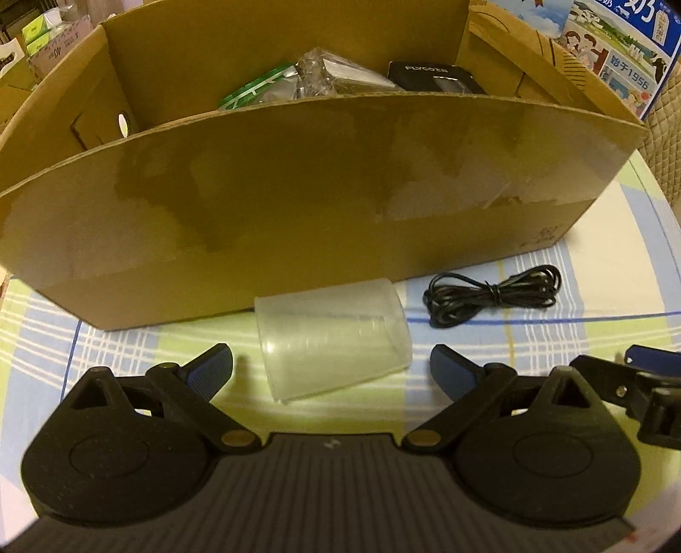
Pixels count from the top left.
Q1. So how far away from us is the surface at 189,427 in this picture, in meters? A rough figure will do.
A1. About 0.06 m

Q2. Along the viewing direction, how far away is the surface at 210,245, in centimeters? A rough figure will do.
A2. About 11 cm

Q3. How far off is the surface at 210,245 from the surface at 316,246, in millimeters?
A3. About 42 mm

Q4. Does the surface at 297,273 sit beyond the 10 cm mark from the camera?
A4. Yep

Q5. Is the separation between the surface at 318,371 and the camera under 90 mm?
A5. Nope

